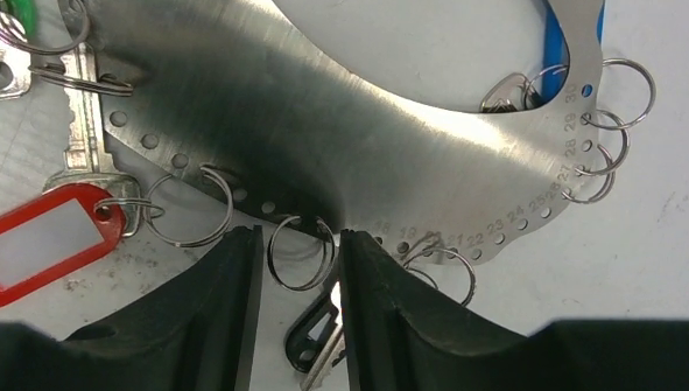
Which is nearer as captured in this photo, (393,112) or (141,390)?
(141,390)

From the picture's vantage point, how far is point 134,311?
0.084 meters

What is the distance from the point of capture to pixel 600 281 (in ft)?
0.719

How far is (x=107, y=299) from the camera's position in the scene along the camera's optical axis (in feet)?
0.467

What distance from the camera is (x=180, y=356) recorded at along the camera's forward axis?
5.9cm

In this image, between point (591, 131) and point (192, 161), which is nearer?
point (192, 161)

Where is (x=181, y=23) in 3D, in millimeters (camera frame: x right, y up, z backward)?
(-41, 43, -123)

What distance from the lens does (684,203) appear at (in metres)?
0.221

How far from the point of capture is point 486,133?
165 mm

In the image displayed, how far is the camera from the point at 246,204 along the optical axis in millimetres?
146

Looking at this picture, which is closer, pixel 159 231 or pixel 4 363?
pixel 4 363

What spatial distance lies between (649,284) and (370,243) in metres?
0.167

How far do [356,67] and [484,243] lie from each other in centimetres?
7.9

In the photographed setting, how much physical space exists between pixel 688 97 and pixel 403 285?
167mm

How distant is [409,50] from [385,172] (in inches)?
1.46

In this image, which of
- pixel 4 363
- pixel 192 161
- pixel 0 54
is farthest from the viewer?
pixel 192 161

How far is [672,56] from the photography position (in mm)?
190

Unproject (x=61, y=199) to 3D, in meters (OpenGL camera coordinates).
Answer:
(-0.074, -0.001, -0.126)

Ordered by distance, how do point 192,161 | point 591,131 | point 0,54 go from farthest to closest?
1. point 591,131
2. point 192,161
3. point 0,54

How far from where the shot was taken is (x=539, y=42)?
166 mm

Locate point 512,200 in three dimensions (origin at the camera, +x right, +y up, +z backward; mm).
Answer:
(57, -1, -178)

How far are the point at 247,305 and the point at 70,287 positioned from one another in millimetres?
56

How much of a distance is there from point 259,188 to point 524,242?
10.6 cm
